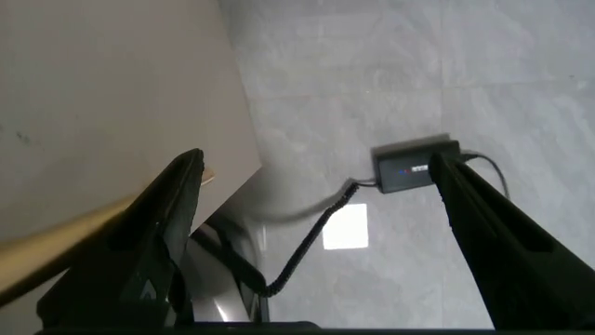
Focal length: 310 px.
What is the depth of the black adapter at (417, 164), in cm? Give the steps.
Real size ≈ 9.8 cm
Edge pixels: (414, 145), (422, 186)
Size in pixels = √((422 - 414)² + (186 - 145)²) = 42 px
Distance from the camera = focal length × real size / size in pixels = 310 × 9.8 / 42 = 72.3 cm
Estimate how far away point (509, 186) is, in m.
0.779
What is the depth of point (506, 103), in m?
0.735
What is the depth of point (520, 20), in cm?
70.2
